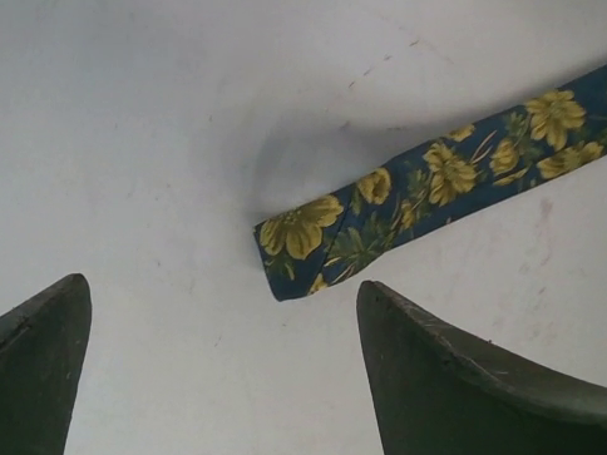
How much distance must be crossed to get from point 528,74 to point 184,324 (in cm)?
25.2

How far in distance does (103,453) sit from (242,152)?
0.155 m

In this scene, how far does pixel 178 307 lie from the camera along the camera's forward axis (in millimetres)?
248

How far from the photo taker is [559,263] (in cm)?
36.8

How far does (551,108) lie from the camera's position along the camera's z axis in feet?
1.107

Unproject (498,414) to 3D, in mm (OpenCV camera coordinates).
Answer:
(26, 25, 76)

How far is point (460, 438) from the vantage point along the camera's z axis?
0.287 ft

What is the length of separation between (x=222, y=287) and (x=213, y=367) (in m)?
0.040

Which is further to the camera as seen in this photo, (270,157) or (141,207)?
(270,157)

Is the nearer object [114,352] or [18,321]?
[18,321]

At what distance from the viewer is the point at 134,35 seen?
230 millimetres

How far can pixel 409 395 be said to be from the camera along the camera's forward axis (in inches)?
4.33

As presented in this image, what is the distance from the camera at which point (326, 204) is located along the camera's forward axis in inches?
9.65

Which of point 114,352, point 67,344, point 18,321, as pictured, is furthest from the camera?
point 114,352

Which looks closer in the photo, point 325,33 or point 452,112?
point 325,33

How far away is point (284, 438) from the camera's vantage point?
280 millimetres

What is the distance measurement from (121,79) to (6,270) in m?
0.096

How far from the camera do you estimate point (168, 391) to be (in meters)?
0.249

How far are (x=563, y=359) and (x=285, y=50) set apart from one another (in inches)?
10.66

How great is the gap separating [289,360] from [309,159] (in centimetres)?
10.3

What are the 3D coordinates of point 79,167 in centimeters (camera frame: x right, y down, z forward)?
(-9.7, -2.6, 22.2)

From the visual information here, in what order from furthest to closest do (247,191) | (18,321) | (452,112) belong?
(452,112), (247,191), (18,321)

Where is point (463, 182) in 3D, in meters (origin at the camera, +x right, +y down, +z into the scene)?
(0.085, -0.024, 0.307)
